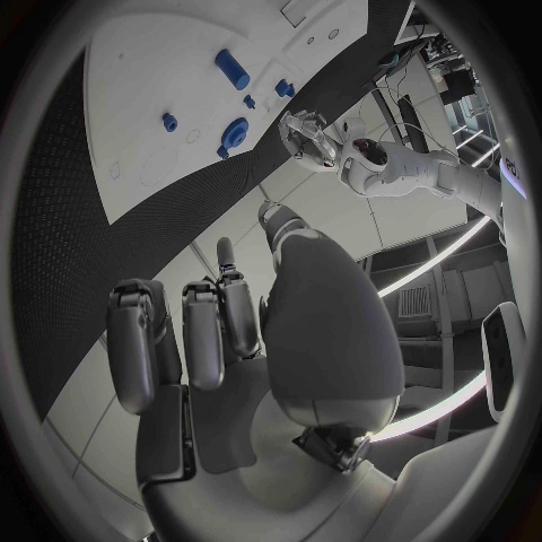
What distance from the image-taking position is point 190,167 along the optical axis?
0.809ft

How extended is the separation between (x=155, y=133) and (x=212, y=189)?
0.353 m

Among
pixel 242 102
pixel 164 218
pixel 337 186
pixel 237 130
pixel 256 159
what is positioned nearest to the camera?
pixel 242 102

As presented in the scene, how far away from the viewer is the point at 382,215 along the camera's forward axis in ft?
4.005

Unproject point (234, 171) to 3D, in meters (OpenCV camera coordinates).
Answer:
(-0.111, -0.272, 0.472)

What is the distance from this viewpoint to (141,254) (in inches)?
14.15

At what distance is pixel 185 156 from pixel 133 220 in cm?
14.4

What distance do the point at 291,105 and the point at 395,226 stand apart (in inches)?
59.07

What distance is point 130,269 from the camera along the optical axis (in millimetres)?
351

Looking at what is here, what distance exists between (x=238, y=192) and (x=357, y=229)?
1232 mm

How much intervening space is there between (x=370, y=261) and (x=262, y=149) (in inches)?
115.67

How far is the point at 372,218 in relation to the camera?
1.280 meters

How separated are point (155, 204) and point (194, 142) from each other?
0.452 ft

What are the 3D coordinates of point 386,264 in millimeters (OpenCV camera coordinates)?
(2545, -100, 2656)

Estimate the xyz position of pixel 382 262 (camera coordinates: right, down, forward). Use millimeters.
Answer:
(2429, -137, 2678)

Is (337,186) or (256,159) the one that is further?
(337,186)

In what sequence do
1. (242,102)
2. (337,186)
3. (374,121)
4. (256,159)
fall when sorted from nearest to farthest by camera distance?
1. (242,102)
2. (256,159)
3. (374,121)
4. (337,186)

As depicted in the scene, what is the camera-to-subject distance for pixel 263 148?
1.596ft

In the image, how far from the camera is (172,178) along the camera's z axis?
0.227 m

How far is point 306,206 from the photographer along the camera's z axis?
5.045 feet

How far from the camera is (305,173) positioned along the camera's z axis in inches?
56.05

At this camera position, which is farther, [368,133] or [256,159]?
[368,133]

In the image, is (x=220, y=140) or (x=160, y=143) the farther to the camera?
(x=220, y=140)
